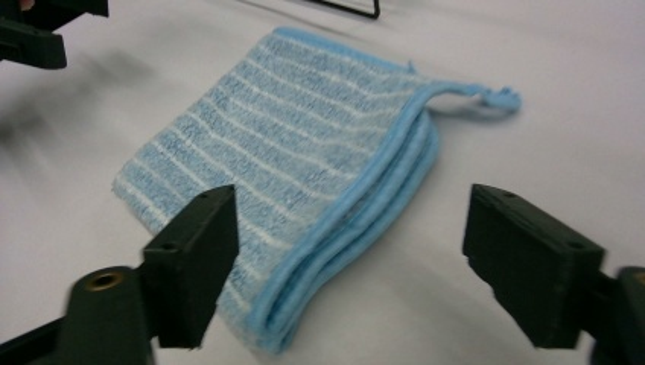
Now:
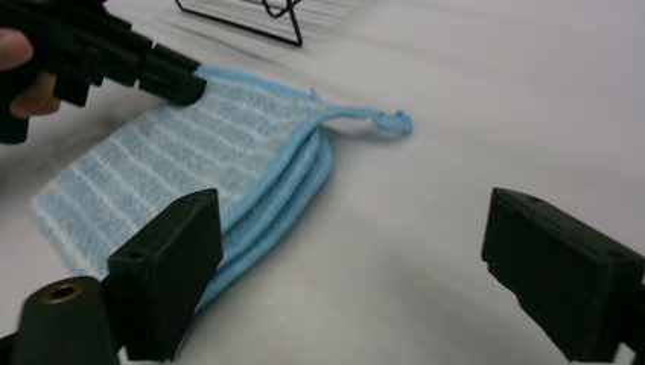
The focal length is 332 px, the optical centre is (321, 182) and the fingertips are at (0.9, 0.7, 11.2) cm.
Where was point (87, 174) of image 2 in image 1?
[170, 150]
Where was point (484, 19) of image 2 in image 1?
out of view
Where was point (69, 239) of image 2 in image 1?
[167, 217]
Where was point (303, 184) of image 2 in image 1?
[416, 164]
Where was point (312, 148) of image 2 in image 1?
[424, 125]
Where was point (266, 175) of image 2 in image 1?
[383, 152]
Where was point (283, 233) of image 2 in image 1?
[396, 216]
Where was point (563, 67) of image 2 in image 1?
out of view
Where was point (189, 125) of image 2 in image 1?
[271, 99]
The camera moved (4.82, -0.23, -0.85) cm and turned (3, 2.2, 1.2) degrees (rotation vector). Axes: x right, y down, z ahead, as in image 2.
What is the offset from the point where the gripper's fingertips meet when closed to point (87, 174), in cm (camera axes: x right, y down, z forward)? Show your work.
In image 1: (170, 150)
Lens distortion: small
Without the rotation = (170, 150) rotated by (-3, -2.2, -1.2) degrees = (154, 170)
Parallax in x = 154 - 87 = 67 px
Pixels from centre = 154 - 321 = -167 px
Depth = (focal length * move right - pixels from centre * move ahead) / parallax = (332 * 4.82 - (-167) * (-0.85)) / 67 = (1600.24 - 141.95) / 67 = 1458.29 / 67 = 21.8 cm
Right of the camera ≈ -15.6 cm
Down from the camera ≈ -0.5 cm
Offset = (right, down, depth) - fingertips = (-15.6, -0.5, 21.8) - (0.9, 0.7, 11.2) = (-16.5, -1.2, 10.6) cm
Between the fingers? no
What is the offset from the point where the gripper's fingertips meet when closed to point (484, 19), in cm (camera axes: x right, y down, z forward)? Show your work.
In image 1: out of view, so can't triangulate
Depth ≈ 24.6 cm
Right of the camera ≈ 12.2 cm
Down from the camera ≈ -12.2 cm
Offset = (right, down, depth) - fingertips = (12.2, -12.2, 24.6) - (0.9, 0.7, 11.2) = (11.3, -12.9, 13.4) cm
Between the fingers? no
